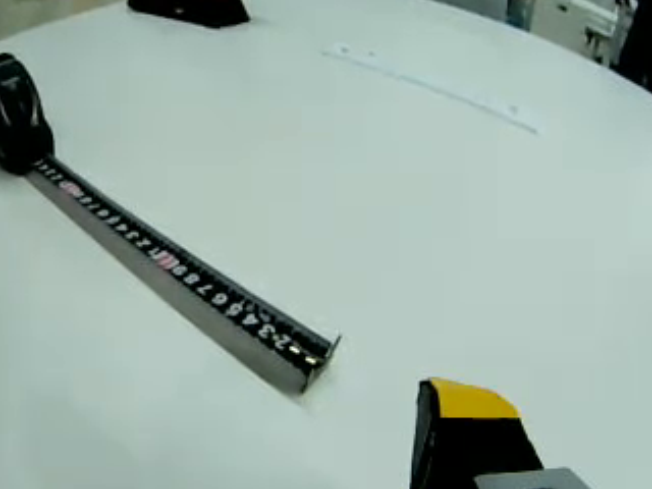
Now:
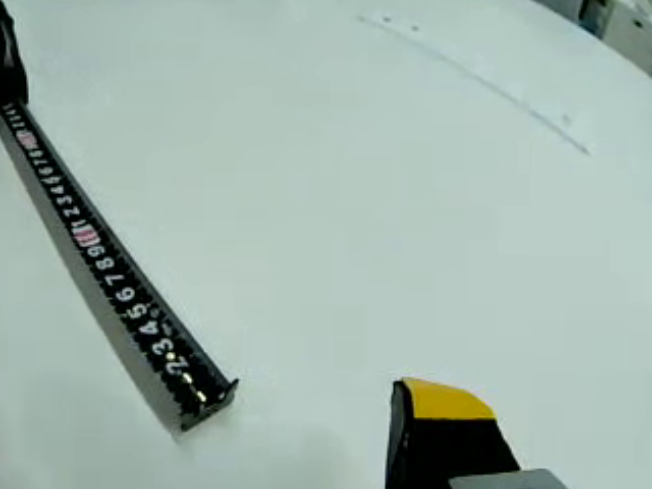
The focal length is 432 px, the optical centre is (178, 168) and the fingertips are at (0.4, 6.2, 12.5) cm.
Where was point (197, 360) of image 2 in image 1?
[298, 334]
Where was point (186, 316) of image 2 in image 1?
[270, 307]
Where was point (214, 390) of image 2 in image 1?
[320, 351]
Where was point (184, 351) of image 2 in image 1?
[285, 330]
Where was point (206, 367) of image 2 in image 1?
[307, 337]
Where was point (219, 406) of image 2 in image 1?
[324, 365]
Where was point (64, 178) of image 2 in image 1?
[123, 217]
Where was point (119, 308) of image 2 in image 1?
[220, 310]
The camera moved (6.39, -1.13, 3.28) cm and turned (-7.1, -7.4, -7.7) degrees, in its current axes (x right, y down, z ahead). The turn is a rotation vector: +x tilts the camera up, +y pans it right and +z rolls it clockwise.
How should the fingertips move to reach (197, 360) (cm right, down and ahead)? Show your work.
Same point in image 1: (298, 334)
Lens distortion: large, but it mostly cancels out here
Corrected for the turn = (298, 334) rotated by (7.1, 7.4, 7.7) degrees = (334, 299)
Shift in x = 334 - 197 = 137 px
Pixels from centre = 334 - 178 = 156 px
Depth = (focal length * move right - pixels from centre * move ahead) / shift = (432 * 6.39 - 156 * 3.28) / 137 = (2760.48 - 511.68) / 137 = 2248.8 / 137 = 16.4 cm
Right of the camera ≈ 0.8 cm
Down from the camera ≈ 7.9 cm
Offset = (right, down, depth) - fingertips = (0.8, 7.9, 16.4) - (0.4, 6.2, 12.5) = (0.4, 1.7, 3.9) cm
Would closing now pinch that exact spot? no
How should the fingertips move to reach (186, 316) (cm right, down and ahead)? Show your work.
Same point in image 1: (270, 307)
Lens distortion: small
Corrected for the turn = (270, 307) rotated by (7.1, 7.4, 7.7) degrees = (310, 268)
Shift in x = 310 - 186 = 124 px
Pixels from centre = 310 - 178 = 132 px
Depth = (focal length * move right - pixels from centre * move ahead) / shift = (432 * 6.39 - 132 * 3.28) / 124 = (2760.48 - 432.96) / 124 = 2327.52 / 124 = 18.8 cm
Right of the camera ≈ 0.4 cm
Down from the camera ≈ 6.8 cm
Offset = (right, down, depth) - fingertips = (0.4, 6.8, 18.8) - (0.4, 6.2, 12.5) = (0.0, 0.6, 6.3) cm
Would closing now pinch that exact spot? no
